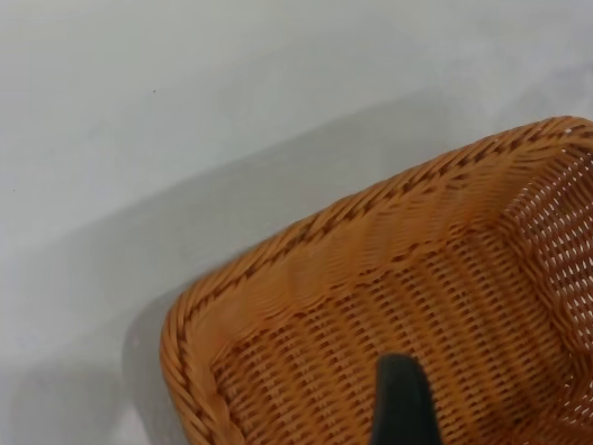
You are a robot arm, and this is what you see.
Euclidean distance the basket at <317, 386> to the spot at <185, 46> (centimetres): 23.1
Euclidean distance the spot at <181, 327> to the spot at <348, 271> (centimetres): 13.0
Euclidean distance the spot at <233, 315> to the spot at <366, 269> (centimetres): 9.4
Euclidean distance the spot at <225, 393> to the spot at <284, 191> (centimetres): 13.5
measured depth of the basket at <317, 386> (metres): 0.404
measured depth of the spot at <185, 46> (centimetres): 45.0
